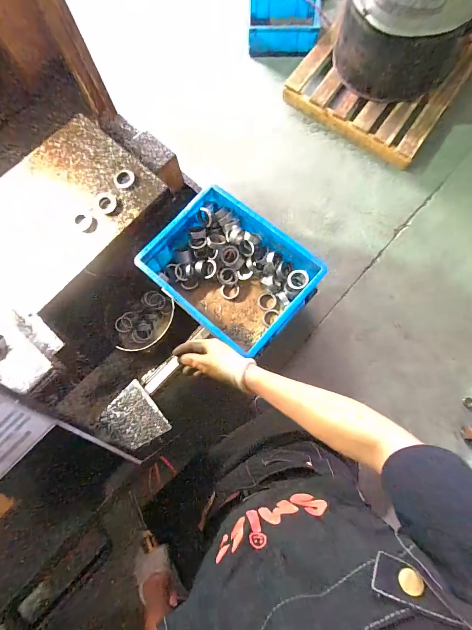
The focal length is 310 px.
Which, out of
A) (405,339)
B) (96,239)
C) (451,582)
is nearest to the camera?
(451,582)

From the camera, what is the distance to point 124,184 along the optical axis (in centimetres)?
72.8

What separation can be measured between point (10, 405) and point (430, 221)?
1.861 meters

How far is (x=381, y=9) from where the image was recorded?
1.306 m

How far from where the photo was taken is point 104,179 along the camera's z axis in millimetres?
737

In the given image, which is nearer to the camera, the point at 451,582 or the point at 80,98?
the point at 451,582

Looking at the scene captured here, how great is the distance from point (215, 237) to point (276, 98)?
1469 millimetres

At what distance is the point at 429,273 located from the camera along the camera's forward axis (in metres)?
1.626

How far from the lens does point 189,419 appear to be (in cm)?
66.8

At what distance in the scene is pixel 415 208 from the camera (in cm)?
156.4

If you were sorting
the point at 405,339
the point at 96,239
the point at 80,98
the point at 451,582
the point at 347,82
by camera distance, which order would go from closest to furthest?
the point at 451,582 < the point at 96,239 < the point at 80,98 < the point at 405,339 < the point at 347,82

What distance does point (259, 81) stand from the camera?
1.777 metres

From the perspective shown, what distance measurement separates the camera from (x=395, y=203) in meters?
1.567

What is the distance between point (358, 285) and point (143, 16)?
5.958ft

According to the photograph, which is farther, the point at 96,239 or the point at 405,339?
the point at 405,339

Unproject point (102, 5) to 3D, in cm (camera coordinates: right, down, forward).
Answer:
(-68.9, -159.9, 170.1)

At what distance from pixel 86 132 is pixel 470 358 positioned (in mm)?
1696

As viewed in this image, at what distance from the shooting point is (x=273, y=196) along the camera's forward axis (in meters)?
1.615

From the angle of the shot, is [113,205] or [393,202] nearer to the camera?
[113,205]

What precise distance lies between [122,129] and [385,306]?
4.133 ft

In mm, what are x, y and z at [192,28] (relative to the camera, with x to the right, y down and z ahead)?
(-238, -1580, 1806)

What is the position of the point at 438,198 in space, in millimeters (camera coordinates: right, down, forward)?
(1044, -585, 1616)

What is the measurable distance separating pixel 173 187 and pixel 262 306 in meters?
0.403
